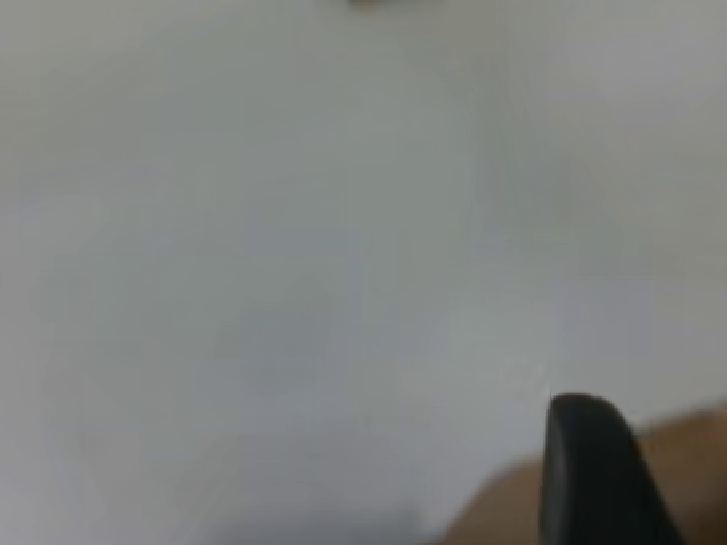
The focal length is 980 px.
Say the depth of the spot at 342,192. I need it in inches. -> 21.3 inches
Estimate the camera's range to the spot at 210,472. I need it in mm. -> 506 millimetres
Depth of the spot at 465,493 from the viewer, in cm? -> 50.0 centimetres
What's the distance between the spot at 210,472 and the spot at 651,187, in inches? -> 11.0 inches
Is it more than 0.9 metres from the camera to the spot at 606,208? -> nope
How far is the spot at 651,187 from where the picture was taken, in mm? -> 536 millimetres
